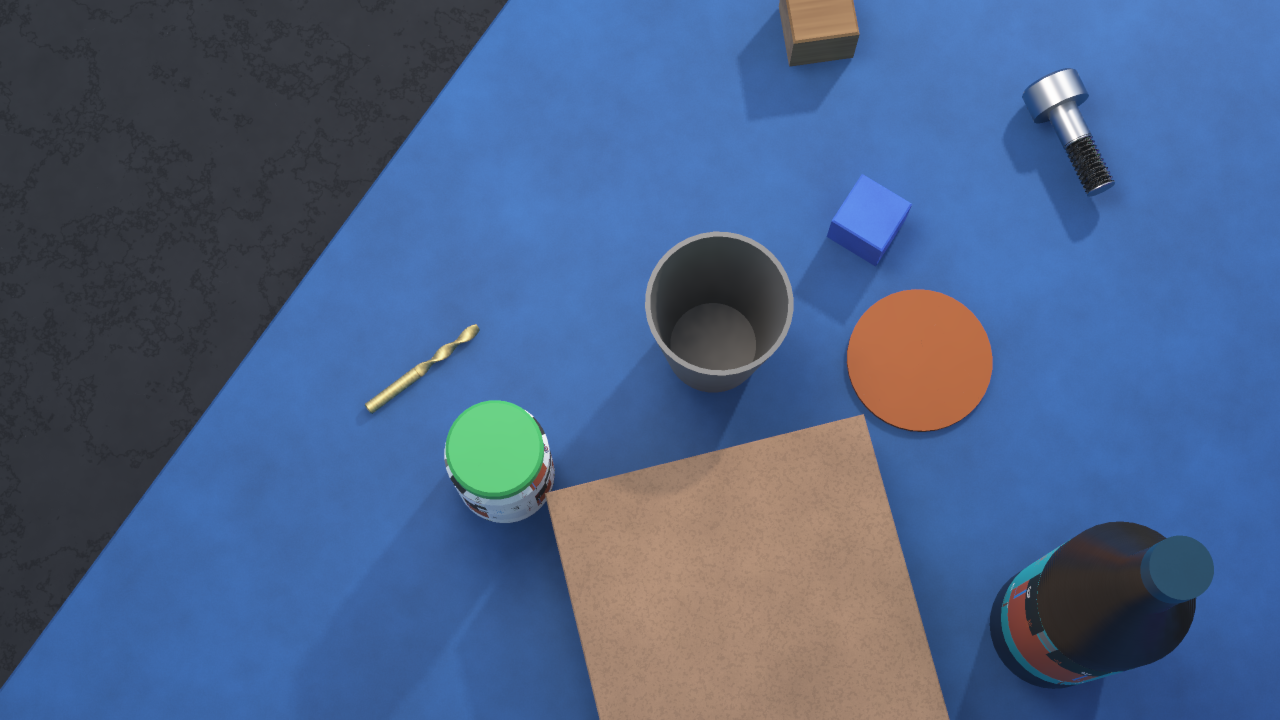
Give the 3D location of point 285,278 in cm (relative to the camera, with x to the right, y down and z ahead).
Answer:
(-39.5, -9.1, 220.4)

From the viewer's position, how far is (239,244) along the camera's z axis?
2213mm

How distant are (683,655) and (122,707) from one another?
1.137ft

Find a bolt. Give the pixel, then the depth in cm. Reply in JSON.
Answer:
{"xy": [1069, 124], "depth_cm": 125.3}

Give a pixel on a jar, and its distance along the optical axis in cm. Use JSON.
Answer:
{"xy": [499, 461], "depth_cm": 113.6}

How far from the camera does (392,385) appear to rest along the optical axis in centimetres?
123.8

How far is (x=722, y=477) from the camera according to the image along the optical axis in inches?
45.99

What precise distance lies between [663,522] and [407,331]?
217 millimetres

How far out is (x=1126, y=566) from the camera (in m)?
0.966

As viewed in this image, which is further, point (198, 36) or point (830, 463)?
point (198, 36)

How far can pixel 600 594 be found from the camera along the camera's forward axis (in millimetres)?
1153

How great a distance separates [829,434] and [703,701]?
174 mm

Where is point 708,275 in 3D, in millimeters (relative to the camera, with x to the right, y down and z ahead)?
(42, -52, 1209)

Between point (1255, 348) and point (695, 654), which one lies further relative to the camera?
point (1255, 348)

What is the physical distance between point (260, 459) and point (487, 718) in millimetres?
215

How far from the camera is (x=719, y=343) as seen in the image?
4.091ft

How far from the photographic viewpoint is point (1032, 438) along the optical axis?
1.237 m

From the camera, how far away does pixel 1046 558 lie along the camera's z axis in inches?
42.68

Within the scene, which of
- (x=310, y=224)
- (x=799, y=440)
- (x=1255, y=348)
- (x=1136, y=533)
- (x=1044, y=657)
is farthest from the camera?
(x=310, y=224)
